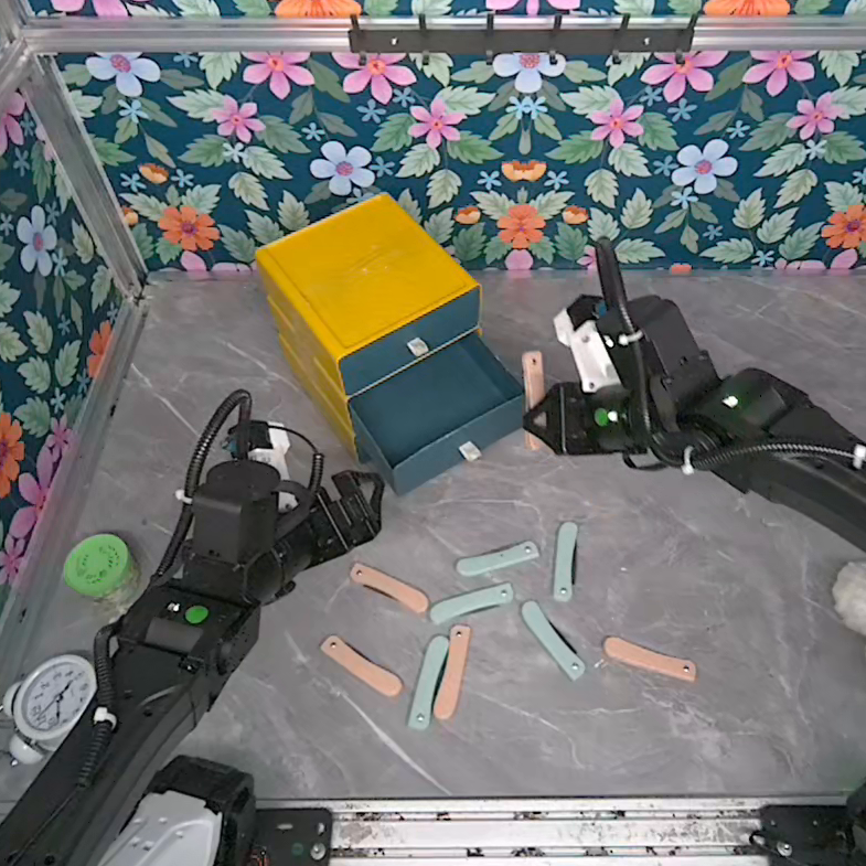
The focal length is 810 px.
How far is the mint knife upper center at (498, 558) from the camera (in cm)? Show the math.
Edges: (458, 568), (539, 548)
Real size: about 9.6 cm
Apparent size = sqrt((539 - 458)^2 + (568 - 548)^2) = 83 px
Distance = focal length * real size / apparent size = 810 * 9.6 / 83 = 93.7 cm
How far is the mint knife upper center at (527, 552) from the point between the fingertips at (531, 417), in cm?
20.7
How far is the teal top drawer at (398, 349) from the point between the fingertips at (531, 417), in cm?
17.2
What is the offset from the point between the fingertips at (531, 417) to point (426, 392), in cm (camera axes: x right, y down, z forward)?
-11.3, -2.0, 11.4
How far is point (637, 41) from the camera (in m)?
0.933
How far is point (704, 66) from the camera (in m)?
1.003
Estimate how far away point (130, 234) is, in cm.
120.1
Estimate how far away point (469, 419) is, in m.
0.889
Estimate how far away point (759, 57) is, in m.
0.995
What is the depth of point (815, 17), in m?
0.946
